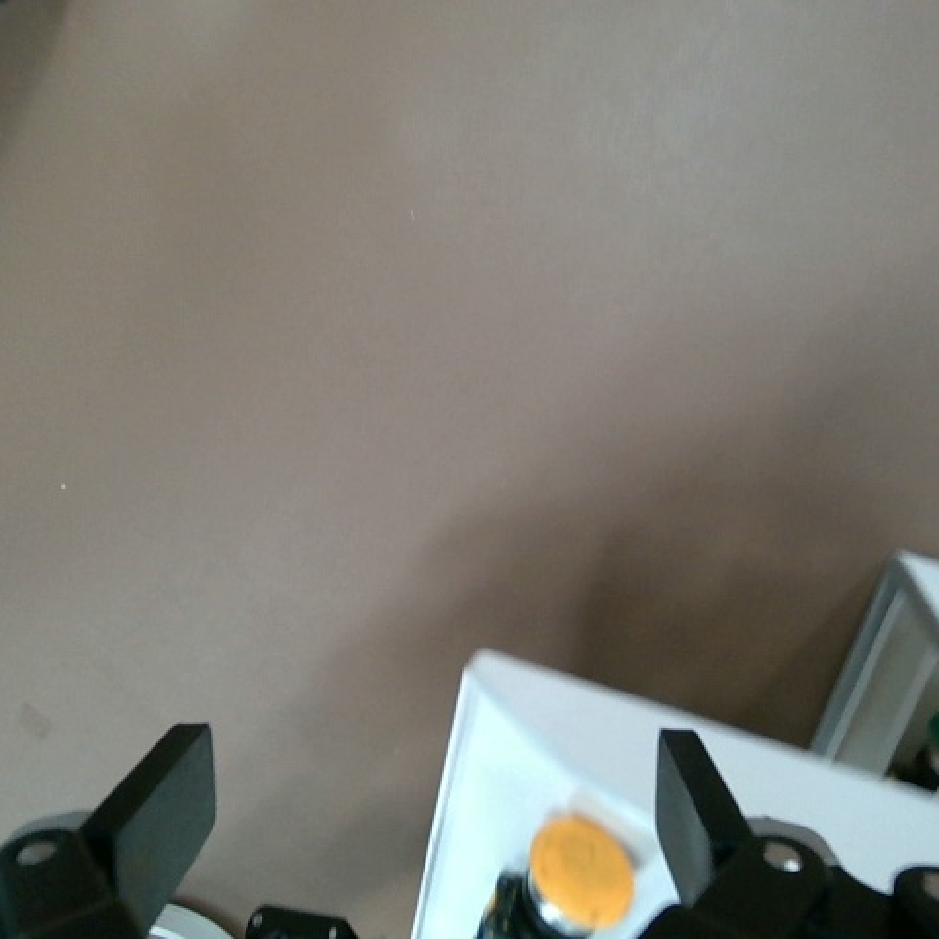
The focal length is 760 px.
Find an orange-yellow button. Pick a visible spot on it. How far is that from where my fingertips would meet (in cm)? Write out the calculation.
Where the fingertips would meet: pixel (442, 748), depth: about 16.4 cm
Orange-yellow button: pixel (580, 865), depth: about 25.3 cm
Ahead = object depth - fingertip depth = 25.3 - 16.4 = 8.9 cm
Right of the fingertips: about 4.0 cm
Down from the fingertips: about 7.2 cm
Total distance = sqrt(ahead^2 + right^2 + down^2) = sqrt(8.9^2 + 4.0^2 + 7.2^2) = 12.1 cm
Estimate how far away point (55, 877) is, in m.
0.10
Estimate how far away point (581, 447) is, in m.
0.45
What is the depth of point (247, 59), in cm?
42.8
